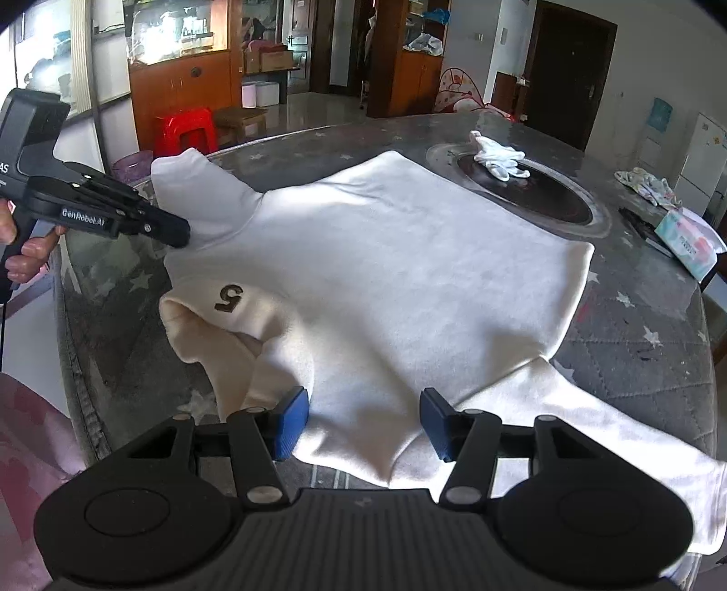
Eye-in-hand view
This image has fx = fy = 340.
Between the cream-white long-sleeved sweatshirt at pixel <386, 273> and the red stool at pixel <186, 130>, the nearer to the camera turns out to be the cream-white long-sleeved sweatshirt.
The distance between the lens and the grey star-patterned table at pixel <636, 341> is 22.8 centimetres.
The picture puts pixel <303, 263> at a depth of 23.8 centimetres.
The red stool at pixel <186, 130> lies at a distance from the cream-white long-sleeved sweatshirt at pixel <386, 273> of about 177.5 centimetres.
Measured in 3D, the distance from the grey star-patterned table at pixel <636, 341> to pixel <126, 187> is 47.8 centimetres.
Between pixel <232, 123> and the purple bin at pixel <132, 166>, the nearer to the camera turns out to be the purple bin at pixel <132, 166>.
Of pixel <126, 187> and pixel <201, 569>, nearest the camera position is pixel <201, 569>.
